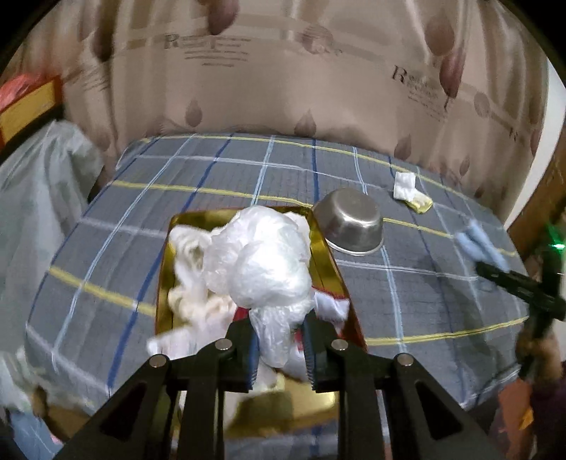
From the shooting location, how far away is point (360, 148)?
1.653ft

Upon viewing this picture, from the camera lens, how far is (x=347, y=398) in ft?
0.15

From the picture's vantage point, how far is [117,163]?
43.0 cm

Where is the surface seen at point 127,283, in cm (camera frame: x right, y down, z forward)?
(-18.7, 4.9, 21.8)

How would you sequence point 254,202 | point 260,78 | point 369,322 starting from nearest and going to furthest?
point 369,322 < point 254,202 < point 260,78

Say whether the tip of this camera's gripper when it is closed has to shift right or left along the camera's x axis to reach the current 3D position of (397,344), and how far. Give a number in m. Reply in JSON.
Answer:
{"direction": "right", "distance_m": 0.140}

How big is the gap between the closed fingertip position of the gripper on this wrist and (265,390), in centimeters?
10.8

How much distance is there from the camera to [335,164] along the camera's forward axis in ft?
1.49

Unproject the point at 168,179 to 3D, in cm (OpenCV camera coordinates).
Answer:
(-20.8, -12.3, 35.9)

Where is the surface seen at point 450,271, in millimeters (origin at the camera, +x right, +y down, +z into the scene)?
(305, 49, 296)

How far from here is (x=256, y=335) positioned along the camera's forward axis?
0.09 m

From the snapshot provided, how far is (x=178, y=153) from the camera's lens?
42.2 cm

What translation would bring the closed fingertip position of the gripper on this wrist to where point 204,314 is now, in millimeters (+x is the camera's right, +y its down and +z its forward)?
(-66, 28, 51)

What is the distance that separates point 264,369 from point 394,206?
0.38 metres

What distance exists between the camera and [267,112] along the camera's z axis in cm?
44.2

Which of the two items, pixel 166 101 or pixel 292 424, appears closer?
pixel 292 424

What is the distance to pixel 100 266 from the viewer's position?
8.81 inches

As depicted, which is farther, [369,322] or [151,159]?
[151,159]

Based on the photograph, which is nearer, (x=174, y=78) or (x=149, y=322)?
(x=149, y=322)

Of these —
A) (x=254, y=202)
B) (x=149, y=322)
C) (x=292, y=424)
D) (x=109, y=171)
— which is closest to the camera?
(x=292, y=424)

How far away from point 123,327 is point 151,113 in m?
0.55

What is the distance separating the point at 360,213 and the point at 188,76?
498mm

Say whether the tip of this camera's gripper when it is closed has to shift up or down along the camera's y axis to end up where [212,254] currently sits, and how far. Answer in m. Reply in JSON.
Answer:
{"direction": "up", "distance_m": 0.029}

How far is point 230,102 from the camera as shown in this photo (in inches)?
16.73

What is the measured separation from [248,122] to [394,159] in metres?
0.40

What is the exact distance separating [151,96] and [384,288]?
66.8cm

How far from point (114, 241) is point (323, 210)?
317 millimetres
